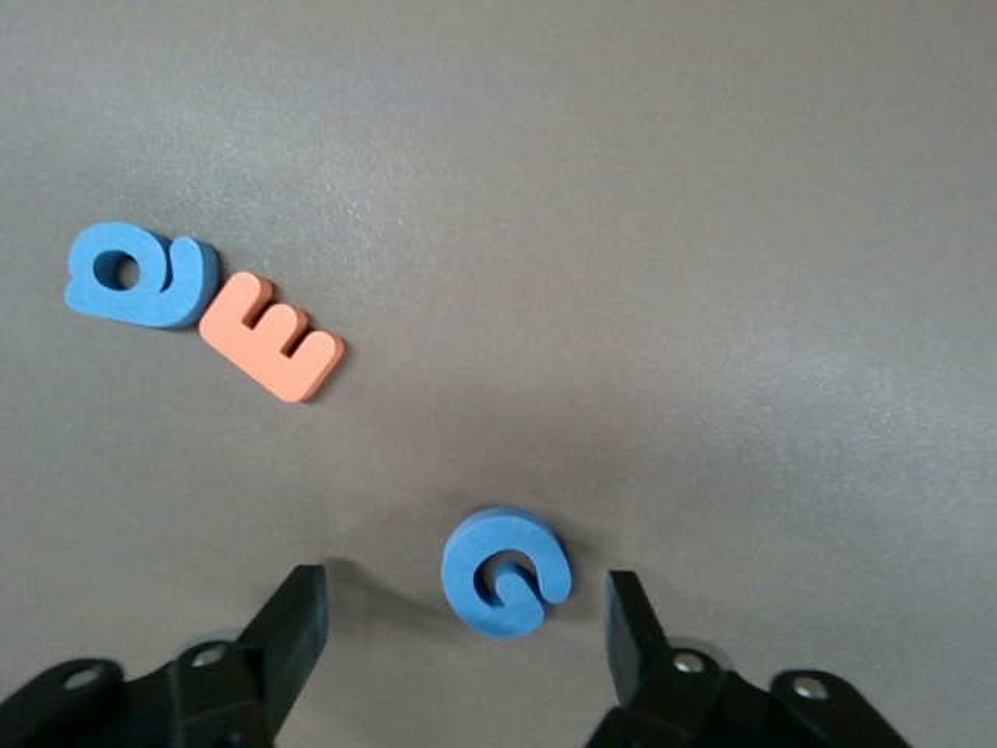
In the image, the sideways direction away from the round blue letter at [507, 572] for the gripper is left.
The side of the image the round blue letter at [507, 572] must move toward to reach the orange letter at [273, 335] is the left.
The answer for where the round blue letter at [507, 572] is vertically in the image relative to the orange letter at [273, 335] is down.
